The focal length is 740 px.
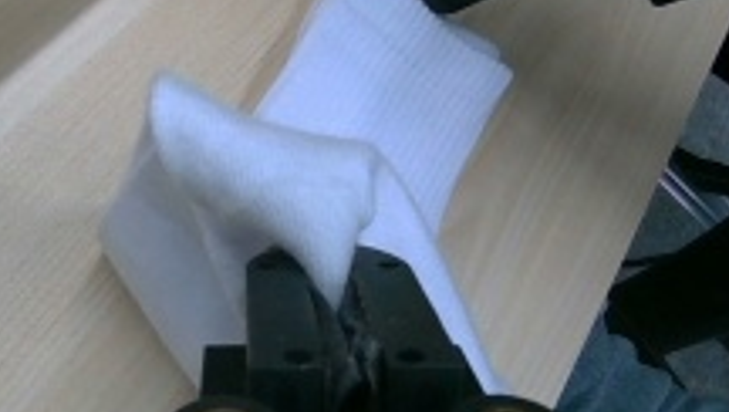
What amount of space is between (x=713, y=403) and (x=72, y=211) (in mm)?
327

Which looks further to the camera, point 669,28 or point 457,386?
point 669,28

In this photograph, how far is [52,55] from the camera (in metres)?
0.205

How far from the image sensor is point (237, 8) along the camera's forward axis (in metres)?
0.245

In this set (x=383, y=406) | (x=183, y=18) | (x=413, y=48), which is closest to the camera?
(x=383, y=406)

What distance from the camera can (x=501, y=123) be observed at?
0.291 meters

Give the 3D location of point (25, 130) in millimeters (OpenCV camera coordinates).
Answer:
(-94, -21, 195)

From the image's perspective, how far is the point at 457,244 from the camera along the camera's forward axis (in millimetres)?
261

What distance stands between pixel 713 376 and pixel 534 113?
1.196 meters

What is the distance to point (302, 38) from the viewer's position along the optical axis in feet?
0.814

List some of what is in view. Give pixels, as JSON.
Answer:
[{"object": "sock", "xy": [291, 187]}]

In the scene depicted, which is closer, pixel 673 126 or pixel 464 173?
pixel 464 173

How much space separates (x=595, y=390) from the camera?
33.6cm

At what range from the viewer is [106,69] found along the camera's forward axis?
213 millimetres

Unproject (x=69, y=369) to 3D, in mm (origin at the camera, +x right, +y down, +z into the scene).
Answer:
(-77, 43, 181)

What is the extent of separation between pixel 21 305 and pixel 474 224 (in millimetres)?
156

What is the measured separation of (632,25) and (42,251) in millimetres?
279

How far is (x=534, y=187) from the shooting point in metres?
0.289
